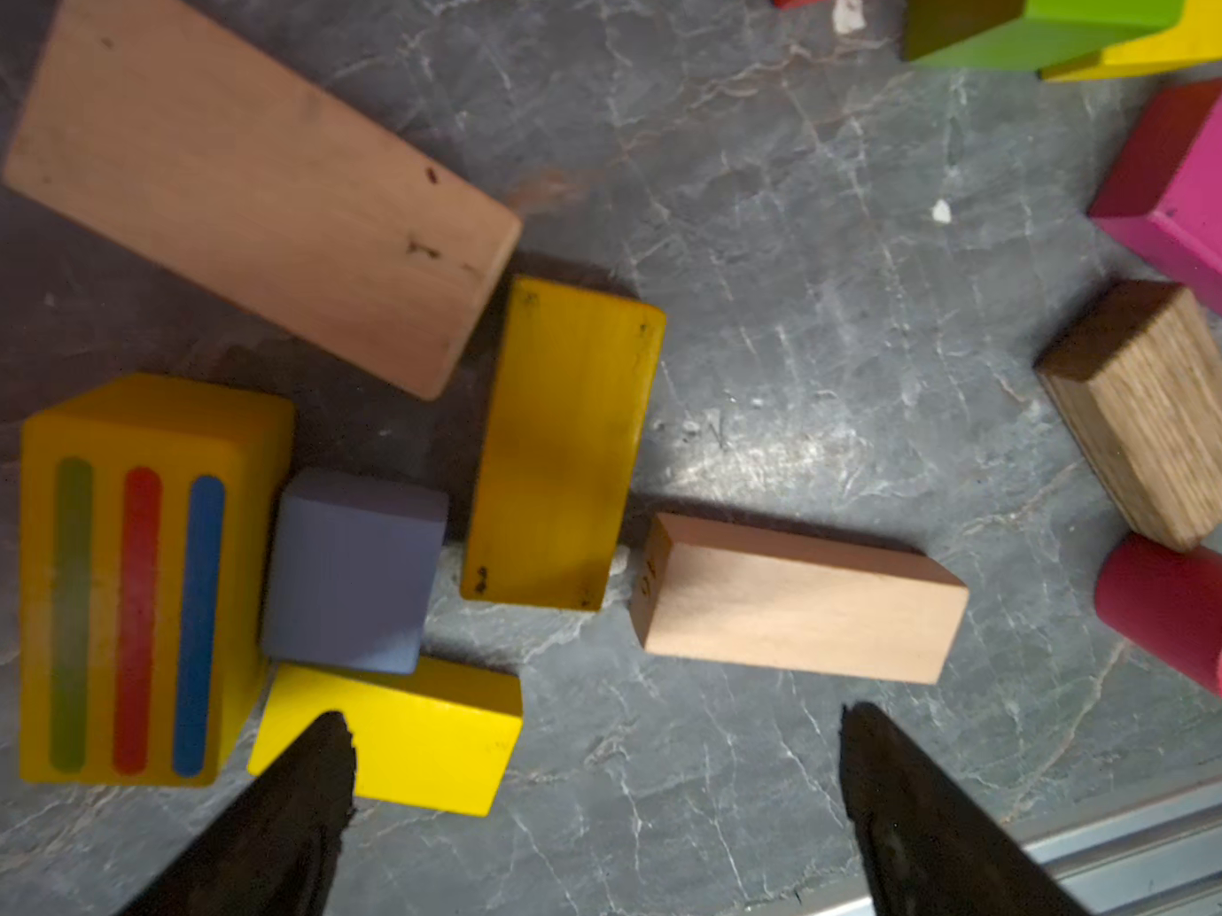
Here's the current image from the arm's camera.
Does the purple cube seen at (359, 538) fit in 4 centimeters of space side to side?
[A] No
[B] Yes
[B] Yes
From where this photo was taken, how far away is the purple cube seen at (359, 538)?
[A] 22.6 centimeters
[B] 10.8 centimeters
[B] 10.8 centimeters
